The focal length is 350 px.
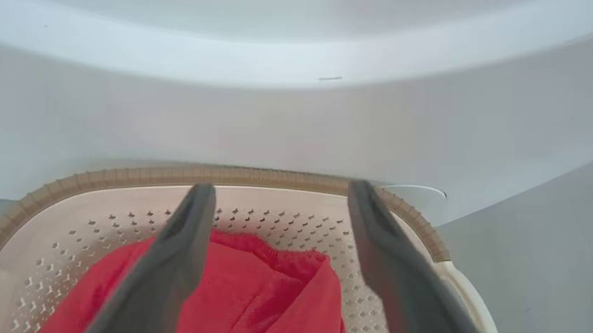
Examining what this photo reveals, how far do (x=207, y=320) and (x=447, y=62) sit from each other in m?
0.196

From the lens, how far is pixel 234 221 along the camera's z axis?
11.48 inches

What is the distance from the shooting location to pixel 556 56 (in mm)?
150

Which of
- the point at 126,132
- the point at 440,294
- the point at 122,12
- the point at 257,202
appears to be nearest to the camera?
the point at 440,294

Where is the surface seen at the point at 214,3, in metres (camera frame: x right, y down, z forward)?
(-0.035, -0.069, 0.138)

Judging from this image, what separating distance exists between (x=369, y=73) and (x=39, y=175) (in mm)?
249

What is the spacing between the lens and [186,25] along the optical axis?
0.147m

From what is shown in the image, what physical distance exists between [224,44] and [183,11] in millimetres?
23

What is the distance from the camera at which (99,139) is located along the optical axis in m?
0.203

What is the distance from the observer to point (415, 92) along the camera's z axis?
0.560ft

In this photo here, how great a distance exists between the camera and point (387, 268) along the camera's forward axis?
0.248ft

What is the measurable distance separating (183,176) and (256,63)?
11.2cm

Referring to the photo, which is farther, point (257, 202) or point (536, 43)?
point (257, 202)

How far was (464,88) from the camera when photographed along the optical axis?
0.170 metres

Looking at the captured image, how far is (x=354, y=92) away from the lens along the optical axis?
0.555ft

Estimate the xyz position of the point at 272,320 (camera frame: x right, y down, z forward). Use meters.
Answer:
(-0.015, 0.095, 0.224)

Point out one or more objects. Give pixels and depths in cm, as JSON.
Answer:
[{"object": "red clothes", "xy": [259, 327], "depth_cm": 22.1}]
